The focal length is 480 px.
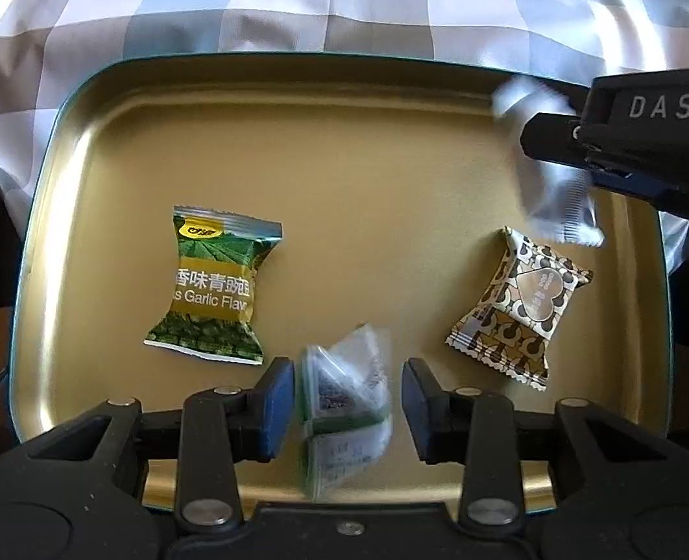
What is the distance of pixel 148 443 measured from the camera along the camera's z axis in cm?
9.3

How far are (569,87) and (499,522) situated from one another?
0.738ft

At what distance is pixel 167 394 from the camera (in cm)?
20.9

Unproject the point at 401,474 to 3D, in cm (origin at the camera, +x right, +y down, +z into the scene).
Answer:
(2.6, 9.0, 20.9)

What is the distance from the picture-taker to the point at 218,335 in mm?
198

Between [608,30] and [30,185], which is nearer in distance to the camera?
[30,185]

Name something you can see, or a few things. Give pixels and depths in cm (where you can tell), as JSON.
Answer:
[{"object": "brown patterned packet", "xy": [517, 307], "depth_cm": 20.8}, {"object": "blurred green-and-white packet", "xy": [348, 385]}, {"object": "gold tray", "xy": [348, 145], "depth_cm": 23.7}, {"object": "green pea packet", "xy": [212, 288], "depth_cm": 19.5}]

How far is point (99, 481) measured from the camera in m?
0.06

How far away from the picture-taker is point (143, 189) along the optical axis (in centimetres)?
22.8

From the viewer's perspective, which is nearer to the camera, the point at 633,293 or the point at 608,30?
the point at 633,293

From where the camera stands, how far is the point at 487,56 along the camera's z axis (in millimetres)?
252

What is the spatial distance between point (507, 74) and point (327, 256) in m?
0.13

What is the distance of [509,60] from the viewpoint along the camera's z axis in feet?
0.84

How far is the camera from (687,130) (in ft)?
0.26

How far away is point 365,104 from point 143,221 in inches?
5.08

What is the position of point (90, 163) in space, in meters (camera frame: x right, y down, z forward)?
(-0.136, -0.061, 0.228)

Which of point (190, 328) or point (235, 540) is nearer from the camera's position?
point (235, 540)

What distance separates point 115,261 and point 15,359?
0.07 metres
